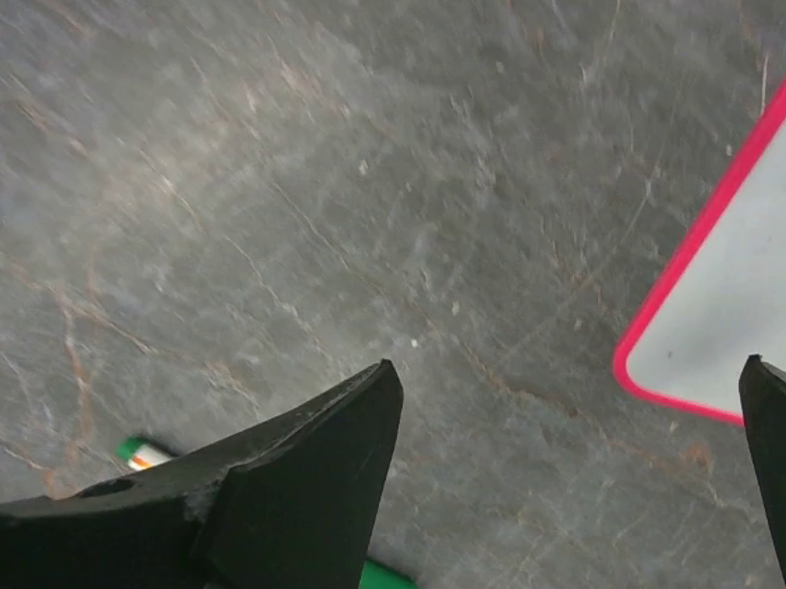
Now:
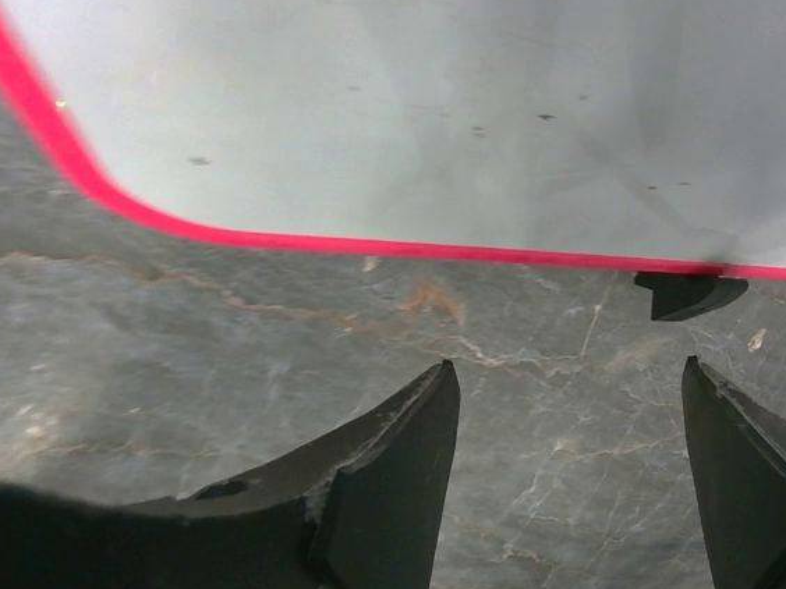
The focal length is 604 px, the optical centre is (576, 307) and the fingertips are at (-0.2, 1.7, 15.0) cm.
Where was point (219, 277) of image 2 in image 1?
[600, 420]
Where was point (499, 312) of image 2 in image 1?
[732, 470]
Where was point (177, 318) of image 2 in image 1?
[573, 440]
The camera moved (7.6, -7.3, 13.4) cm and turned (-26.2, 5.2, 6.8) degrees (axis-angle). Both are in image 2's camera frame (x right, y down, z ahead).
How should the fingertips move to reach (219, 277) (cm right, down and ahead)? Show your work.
In image 1: (600, 420)
Lens distortion: small
Without the rotation = (600, 420) rotated by (26.2, -5.2, -6.8) degrees = (541, 138)
Shift in x = 541 − 219 = 322 px
Pixels from centre = 541 − 576 = -35 px
Depth = (focal length × move right − pixels from centre × move ahead) ÷ shift = (604 × 7.6 − (-35) × 13.4) ÷ 322 = (4590.4 − (-469)) ÷ 322 = 5059.4 ÷ 322 = 15.7 cm
Right of the camera = (x − centre x) × depth ÷ focal length = (219 − 576) × 15.7 ÷ 604 = -9.3 cm
Down from the camera = (y − centre y) × depth ÷ focal length = (277 − 307) × 15.7 ÷ 604 = -0.8 cm
From the fingertips = (right, down, depth) − fingertips = (-9.3, -0.8, 15.7) − (-0.2, 1.7, 15.0) = (-9.1, -2.5, 0.7) cm
Between the fingers? no
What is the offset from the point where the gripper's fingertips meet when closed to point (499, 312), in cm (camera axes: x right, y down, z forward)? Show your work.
In image 1: (732, 470)
Lens distortion: small
Without the rotation = (732, 470) rotated by (26.2, -5.2, -6.8) degrees = (674, 173)
Shift in x = 674 − 499 = 175 px
Pixels from centre = 674 − 576 = 98 px
Depth = (focal length × move right − pixels from centre × move ahead) ÷ shift = (604 × 7.6 − 98 × 13.4) ÷ 175 = (4590.4 − 1313.2) ÷ 175 = 3277.2 ÷ 175 = 18.7 cm
Right of the camera = (x − centre x) × depth ÷ focal length = (499 − 576) × 18.7 ÷ 604 = -2.4 cm
Down from the camera = (y − centre y) × depth ÷ focal length = (312 − 307) × 18.7 ÷ 604 = 0.2 cm
From the fingertips = (right, down, depth) − fingertips = (-2.4, 0.2, 18.7) − (-0.2, 1.7, 15.0) = (-2.2, -1.5, 3.7) cm
Between the fingers? no
